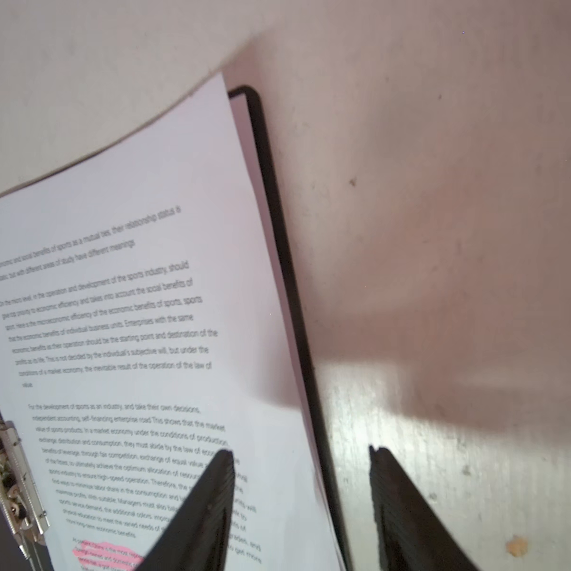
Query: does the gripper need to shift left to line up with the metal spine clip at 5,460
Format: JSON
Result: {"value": true}
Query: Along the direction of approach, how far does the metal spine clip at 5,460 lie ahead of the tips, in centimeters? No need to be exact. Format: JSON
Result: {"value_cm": 6}
